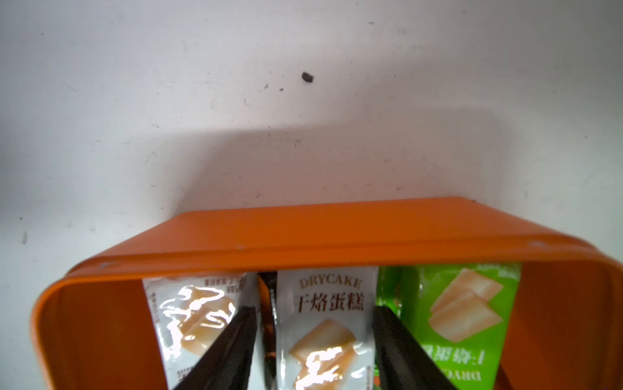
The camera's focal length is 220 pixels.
Prompt: what sideways move puts the gripper in line with the white packet seen at (325, 298) (m)? Answer in JSON. Count left as positive.
Response: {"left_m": -0.005}

Prompt: Right or left: which way to slide the gripper toward the green packet seen at (457, 299)? Answer in JSON.
Response: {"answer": "right"}

Prompt: What is the up/down distance the TCP must travel in the tool frame to align with the white packet seen at (325, 298) (m)? Answer in JSON. Count up as positive.
Response: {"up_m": 0.007}

